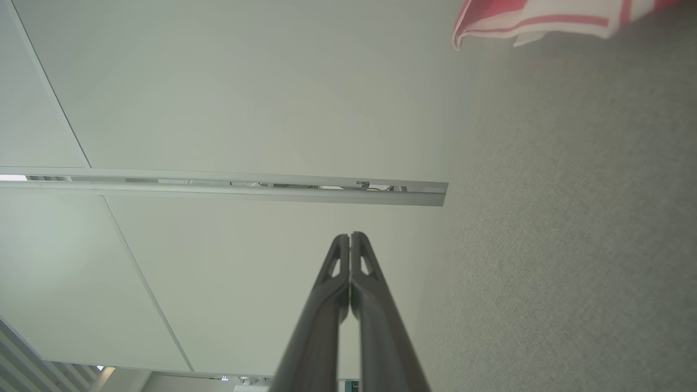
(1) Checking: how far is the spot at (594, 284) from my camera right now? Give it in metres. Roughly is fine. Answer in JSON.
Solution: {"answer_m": 0.15}
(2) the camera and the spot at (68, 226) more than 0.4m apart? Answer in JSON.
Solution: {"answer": true}
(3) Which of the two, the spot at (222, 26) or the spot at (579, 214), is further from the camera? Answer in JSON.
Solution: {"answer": "spot at (222, 26)"}
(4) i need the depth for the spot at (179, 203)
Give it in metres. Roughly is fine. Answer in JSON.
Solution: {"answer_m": 0.80}
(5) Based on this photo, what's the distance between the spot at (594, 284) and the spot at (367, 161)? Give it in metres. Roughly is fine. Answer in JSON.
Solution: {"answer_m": 0.62}
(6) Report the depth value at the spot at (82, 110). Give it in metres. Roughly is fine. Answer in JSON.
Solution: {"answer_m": 0.68}
